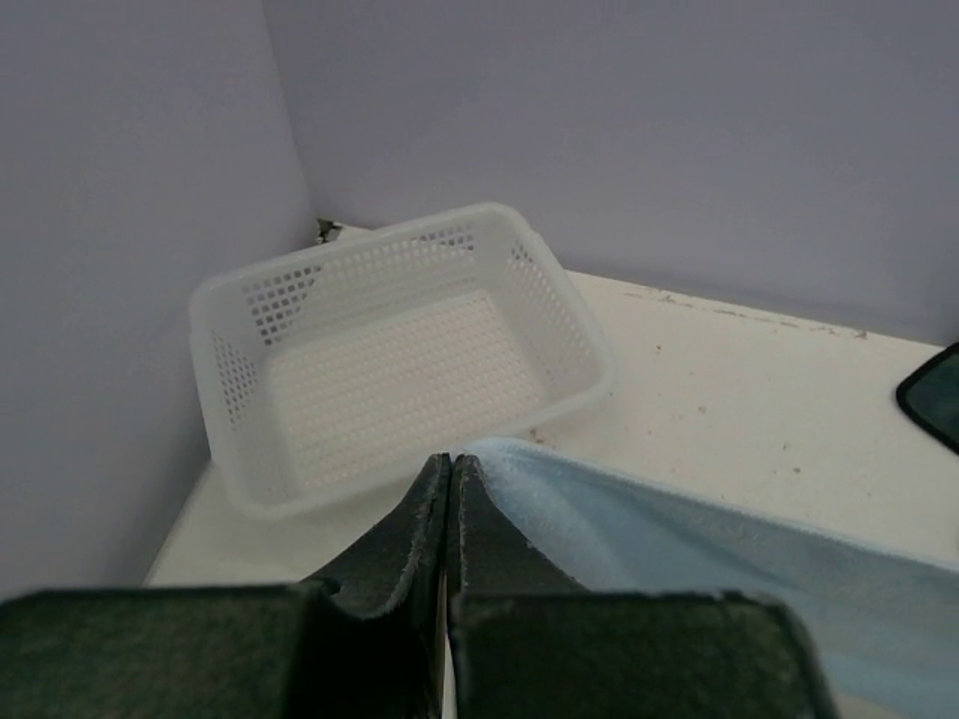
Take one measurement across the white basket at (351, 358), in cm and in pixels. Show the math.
Actual span ≈ 35.1 cm
Edge pixels: (203, 413), (577, 292)
Span in pixels = √((577 - 203)² + (413 - 292)²) = 393 px
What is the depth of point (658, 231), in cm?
66.5
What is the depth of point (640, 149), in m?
0.587
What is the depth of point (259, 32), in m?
0.554
